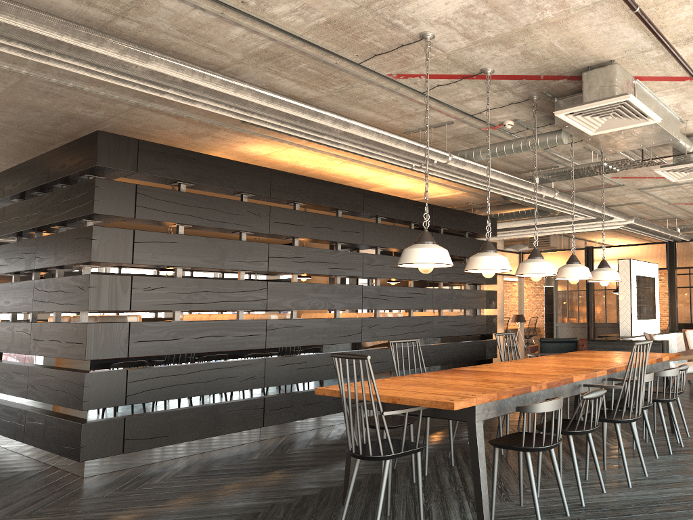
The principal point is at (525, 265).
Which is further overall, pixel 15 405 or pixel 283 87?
pixel 15 405

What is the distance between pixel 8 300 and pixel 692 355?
8.04 metres

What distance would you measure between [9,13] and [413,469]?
11.6ft

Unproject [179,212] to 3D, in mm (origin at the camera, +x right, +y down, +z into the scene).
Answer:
(-3082, -469, 5011)

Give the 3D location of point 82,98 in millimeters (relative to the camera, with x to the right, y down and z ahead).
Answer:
(-3767, -1422, 4791)

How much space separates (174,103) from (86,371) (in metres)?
2.34

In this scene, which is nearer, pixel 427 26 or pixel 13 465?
pixel 427 26

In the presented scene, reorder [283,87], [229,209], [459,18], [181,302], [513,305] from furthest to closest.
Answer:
[513,305], [229,209], [181,302], [283,87], [459,18]

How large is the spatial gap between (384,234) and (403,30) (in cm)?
367

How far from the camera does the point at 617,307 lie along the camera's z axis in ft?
45.5

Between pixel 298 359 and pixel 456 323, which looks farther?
pixel 456 323

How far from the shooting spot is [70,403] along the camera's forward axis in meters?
4.48

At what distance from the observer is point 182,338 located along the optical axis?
498cm

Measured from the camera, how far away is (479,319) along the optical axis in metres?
8.56

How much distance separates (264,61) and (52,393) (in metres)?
3.32

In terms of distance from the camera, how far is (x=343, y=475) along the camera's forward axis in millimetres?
4370

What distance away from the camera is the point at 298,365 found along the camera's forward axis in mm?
5932

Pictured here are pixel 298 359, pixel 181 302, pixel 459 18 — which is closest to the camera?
pixel 459 18

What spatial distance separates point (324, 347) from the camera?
6280 millimetres

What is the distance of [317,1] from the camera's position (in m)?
3.33

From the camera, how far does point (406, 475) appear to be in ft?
14.3

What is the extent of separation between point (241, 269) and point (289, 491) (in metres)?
2.40

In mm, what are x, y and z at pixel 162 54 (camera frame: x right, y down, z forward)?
(-2138, -1243, 3316)
